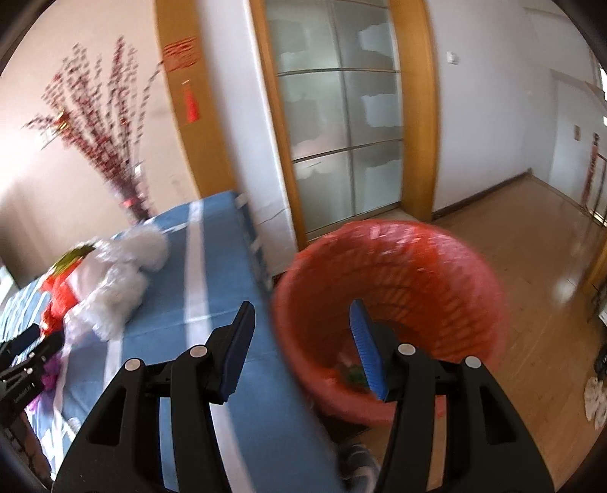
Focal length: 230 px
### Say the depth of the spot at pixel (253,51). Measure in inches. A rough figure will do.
26 in, roughly.

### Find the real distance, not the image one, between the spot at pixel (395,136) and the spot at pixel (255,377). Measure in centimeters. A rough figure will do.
Best guess: 166 cm.

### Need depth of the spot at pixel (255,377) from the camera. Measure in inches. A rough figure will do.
Looks like 7 in.

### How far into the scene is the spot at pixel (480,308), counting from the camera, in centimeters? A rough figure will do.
About 23 cm.

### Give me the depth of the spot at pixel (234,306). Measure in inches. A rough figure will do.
I'd say 10 in.

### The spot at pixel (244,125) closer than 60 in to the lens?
Yes.

